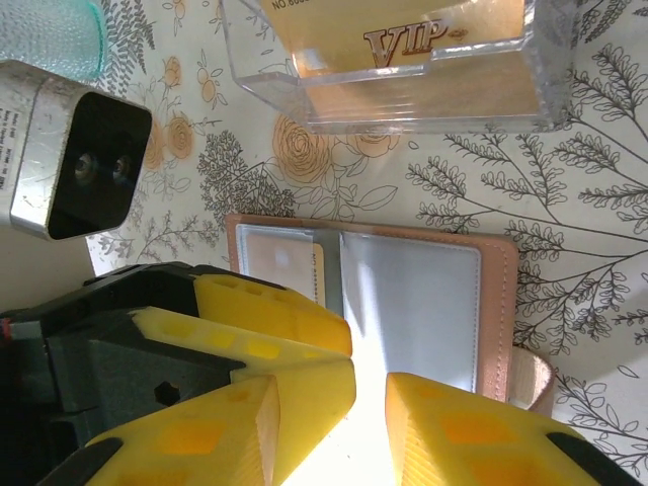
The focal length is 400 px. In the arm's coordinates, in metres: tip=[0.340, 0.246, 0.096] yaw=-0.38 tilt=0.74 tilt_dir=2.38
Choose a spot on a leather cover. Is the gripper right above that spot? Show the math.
Leather cover: at (498, 277)
Going straight down, the gripper lands at: (457, 306)
Error right in the image ≈ 0.014 m
Error up in the image ≈ 0.013 m
Image right, in the arm's axes = (cos(yaw), sin(yaw)) = (cos(-0.38), sin(-0.38)) = (0.929, -0.371)
Image up, in the arm's axes = (-sin(yaw), cos(yaw)) = (0.371, 0.929)
Move = error right * image right + error up * image up = 0.014 * (0.929, -0.371) + 0.013 * (0.371, 0.929) = (0.018, 0.007) m
New position = tip + move = (0.340, 0.246) + (0.018, 0.007) = (0.358, 0.253) m
Length of the move = sqrt(0.018^2 + 0.007^2) = 0.019 m
Lined up (within 0.02 m)? 0.019 < 0.02, so yes
